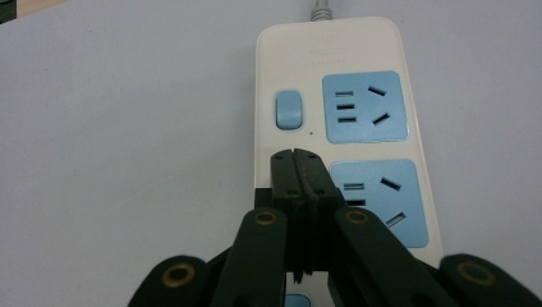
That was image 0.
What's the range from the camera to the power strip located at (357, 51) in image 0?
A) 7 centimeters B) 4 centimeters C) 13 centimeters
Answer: C)
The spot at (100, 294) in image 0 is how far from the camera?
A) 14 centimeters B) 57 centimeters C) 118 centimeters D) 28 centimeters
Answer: A)
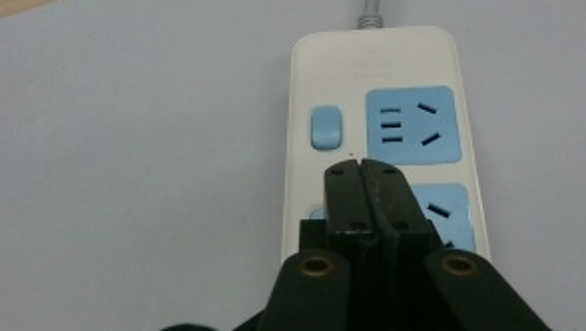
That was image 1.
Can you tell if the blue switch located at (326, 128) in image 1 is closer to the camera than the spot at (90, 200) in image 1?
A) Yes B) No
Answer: A)
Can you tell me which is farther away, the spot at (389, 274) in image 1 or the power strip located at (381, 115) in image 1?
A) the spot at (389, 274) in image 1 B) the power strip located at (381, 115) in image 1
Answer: B)
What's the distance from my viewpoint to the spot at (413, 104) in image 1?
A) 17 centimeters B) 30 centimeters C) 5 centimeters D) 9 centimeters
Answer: A)
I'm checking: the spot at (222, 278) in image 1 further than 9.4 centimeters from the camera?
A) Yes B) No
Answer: A)
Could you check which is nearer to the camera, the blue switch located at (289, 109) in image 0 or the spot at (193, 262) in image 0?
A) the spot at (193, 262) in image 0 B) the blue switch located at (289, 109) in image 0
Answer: A)
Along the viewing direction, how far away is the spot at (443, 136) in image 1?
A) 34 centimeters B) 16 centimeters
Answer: B)
